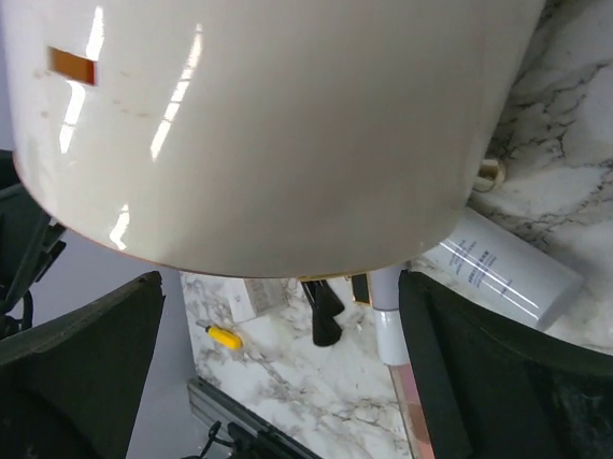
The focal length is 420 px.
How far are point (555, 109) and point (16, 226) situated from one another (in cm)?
31.8

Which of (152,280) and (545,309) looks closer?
(152,280)

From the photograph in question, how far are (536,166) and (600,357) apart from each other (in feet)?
0.688

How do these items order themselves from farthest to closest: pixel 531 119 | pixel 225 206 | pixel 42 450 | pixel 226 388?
pixel 226 388 → pixel 531 119 → pixel 225 206 → pixel 42 450

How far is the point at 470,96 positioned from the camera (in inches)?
5.43

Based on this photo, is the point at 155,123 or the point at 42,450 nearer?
the point at 42,450

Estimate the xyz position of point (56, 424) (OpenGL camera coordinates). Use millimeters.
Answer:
(-50, -39, -83)

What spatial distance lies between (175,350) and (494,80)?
82.9 centimetres

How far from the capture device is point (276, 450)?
0.576 metres

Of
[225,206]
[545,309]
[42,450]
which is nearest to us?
[42,450]

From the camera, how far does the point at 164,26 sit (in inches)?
4.30

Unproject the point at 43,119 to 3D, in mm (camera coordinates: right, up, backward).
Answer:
(-88, 37, -138)

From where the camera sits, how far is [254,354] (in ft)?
1.957

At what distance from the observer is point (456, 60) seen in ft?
0.416

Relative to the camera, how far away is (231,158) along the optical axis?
0.122m

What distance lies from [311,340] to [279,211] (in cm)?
37.0

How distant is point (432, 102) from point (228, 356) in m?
0.617

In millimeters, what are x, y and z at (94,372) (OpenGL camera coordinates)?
(-50, -34, -98)

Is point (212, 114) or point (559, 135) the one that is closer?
point (212, 114)

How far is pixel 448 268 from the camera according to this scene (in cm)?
26.6

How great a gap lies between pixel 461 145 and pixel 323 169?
55 millimetres

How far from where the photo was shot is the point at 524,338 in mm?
87

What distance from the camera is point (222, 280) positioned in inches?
25.44
